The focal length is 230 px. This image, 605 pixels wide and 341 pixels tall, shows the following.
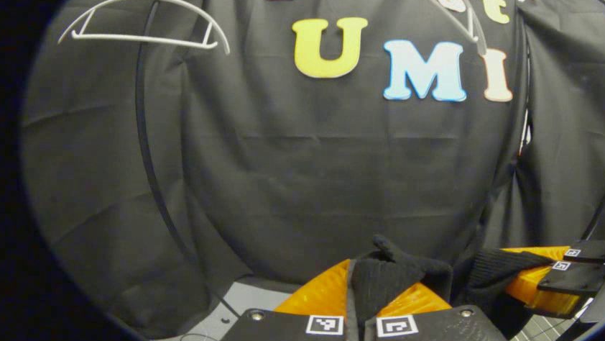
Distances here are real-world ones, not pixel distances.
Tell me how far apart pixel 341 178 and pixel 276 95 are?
0.334 meters

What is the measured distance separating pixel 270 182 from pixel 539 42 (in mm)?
1188

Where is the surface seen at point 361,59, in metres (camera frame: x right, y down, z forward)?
(0.157, -0.366, 0.580)

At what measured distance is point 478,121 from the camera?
0.547 m

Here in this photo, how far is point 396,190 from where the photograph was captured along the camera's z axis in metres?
0.635

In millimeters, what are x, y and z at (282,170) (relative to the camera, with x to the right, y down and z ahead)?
(-62, 0, 689)

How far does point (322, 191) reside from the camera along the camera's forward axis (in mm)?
680

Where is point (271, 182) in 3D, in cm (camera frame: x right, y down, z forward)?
(-9.7, 4.2, 70.5)

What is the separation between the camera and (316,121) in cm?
63.7

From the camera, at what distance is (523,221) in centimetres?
54.3

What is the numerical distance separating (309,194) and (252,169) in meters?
0.196

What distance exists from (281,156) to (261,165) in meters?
0.072

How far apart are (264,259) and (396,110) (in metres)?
0.714

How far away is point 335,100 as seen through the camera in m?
0.616

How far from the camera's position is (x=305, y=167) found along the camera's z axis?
0.672m

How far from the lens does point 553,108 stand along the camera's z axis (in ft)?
1.359

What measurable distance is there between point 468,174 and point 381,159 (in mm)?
302

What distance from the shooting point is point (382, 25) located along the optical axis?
0.542 meters
